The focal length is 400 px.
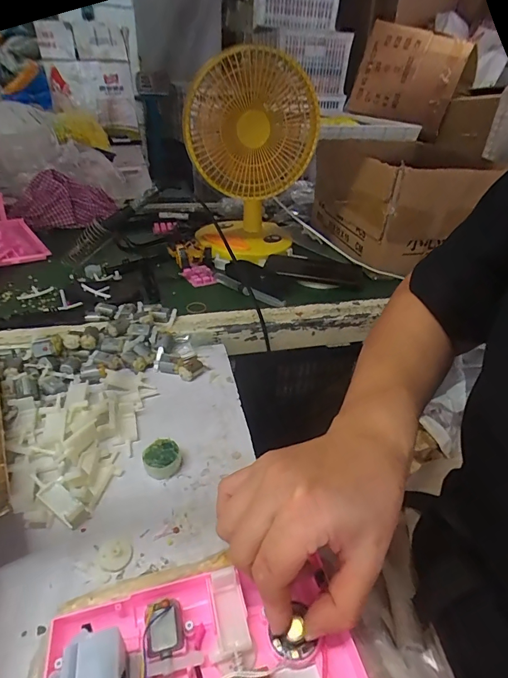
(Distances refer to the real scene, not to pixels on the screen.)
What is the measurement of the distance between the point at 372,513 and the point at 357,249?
1.907ft

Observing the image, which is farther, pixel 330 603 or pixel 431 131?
pixel 431 131

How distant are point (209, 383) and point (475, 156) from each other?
5.121 ft

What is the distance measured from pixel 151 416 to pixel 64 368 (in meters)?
0.119

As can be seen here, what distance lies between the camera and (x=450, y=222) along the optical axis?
2.174 feet

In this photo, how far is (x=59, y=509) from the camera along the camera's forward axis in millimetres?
313

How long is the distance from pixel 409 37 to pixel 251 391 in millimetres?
1428

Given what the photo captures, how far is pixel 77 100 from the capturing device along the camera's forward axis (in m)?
1.422

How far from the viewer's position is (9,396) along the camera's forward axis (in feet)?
1.359

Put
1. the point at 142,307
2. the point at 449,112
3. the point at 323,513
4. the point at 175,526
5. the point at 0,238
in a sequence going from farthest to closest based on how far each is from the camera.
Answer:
the point at 449,112 → the point at 0,238 → the point at 142,307 → the point at 175,526 → the point at 323,513

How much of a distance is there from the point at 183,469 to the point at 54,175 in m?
0.776

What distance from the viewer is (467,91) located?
4.923ft

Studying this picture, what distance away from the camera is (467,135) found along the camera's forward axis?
149.0 centimetres

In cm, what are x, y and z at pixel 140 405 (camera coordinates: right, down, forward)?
(-12.2, 7.1, 43.1)

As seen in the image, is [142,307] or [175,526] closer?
[175,526]

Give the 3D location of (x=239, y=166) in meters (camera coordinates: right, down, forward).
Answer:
(-0.025, -0.290, 0.677)

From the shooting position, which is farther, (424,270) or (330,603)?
(424,270)

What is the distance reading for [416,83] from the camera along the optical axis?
4.858 feet

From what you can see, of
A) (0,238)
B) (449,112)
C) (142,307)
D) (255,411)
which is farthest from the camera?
(449,112)

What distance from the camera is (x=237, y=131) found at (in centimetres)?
63.7

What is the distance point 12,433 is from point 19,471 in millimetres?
57

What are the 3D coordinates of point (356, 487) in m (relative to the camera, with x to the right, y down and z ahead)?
(0.056, 0.081, 0.221)

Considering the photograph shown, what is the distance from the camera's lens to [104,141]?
1610mm
